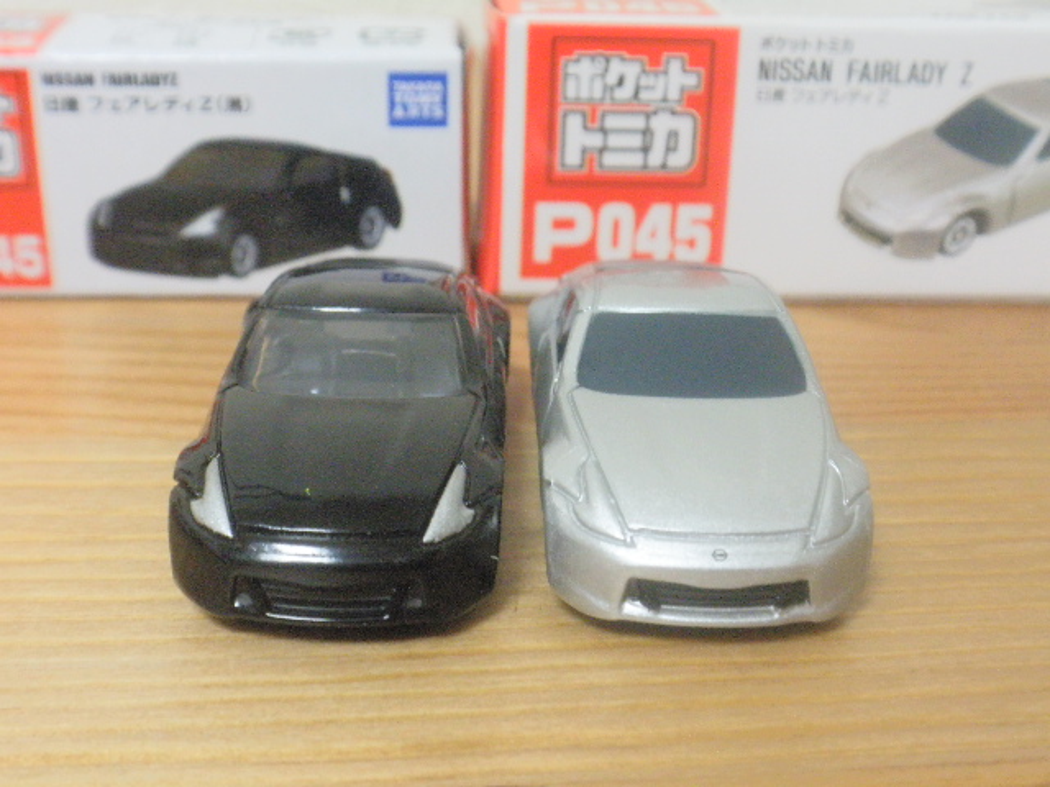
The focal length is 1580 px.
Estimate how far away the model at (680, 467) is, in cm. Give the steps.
Endpoints: (700, 265), (700, 628)
Physical span ≈ 2.6 cm
Span in pixels = 628 − 265 = 363 px
Distance = focal length × physical span ÷ span in pixels = 1580 × 2.6 ÷ 363 = 11.3 cm
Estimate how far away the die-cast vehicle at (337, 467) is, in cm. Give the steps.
Endpoints: (337, 258), (337, 629)
Physical span ≈ 2.6 cm
Span in pixels = 629 − 258 = 371 px
Distance = focal length × physical span ÷ span in pixels = 1580 × 2.6 ÷ 371 = 11.1 cm
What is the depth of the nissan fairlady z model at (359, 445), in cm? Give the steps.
Endpoints: (338, 258), (338, 630)
Physical span ≈ 2.6 cm
Span in pixels = 630 − 258 = 372 px
Distance = focal length × physical span ÷ span in pixels = 1580 × 2.6 ÷ 372 = 11.0 cm
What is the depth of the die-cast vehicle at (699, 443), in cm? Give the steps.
Endpoints: (699, 265), (699, 627)
Physical span ≈ 2.6 cm
Span in pixels = 627 − 265 = 362 px
Distance = focal length × physical span ÷ span in pixels = 1580 × 2.6 ÷ 362 = 11.3 cm
